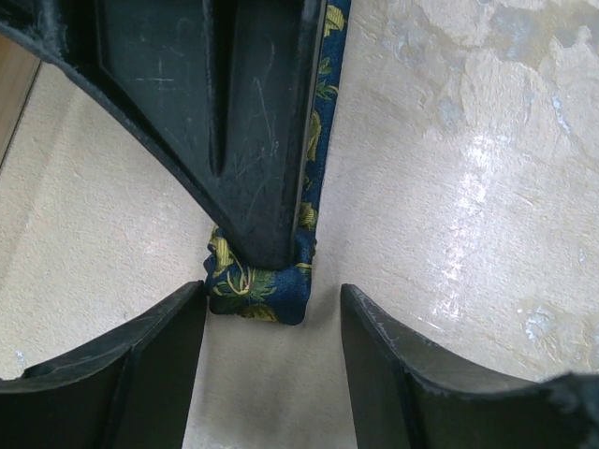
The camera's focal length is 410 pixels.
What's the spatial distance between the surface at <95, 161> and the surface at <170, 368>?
101 millimetres
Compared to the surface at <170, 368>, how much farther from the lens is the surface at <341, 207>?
56 millimetres
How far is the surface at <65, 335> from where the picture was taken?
156 millimetres
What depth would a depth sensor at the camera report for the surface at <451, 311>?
154 millimetres
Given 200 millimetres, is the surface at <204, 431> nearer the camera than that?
yes
